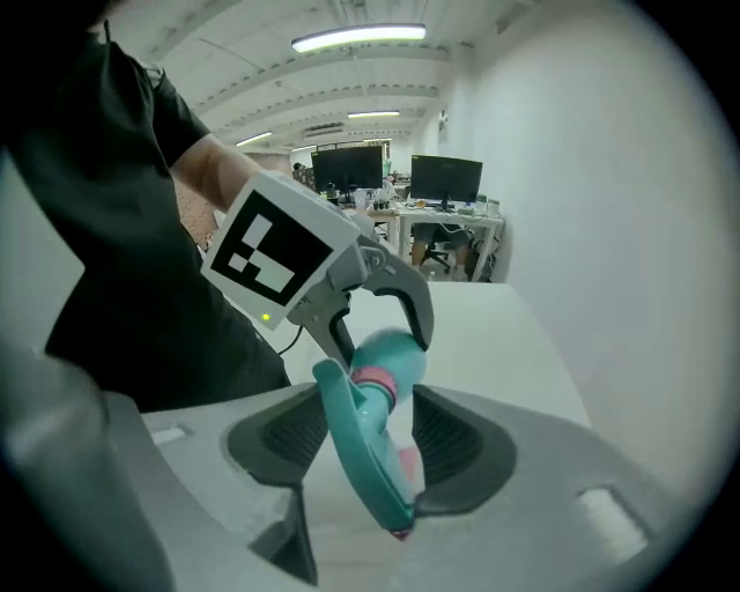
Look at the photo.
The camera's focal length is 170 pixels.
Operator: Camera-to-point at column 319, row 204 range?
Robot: 3.9 in
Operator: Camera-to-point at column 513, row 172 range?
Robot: 41.0 in
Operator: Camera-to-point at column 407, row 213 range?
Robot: 50.1 in
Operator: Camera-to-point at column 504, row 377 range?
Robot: 11.2 in
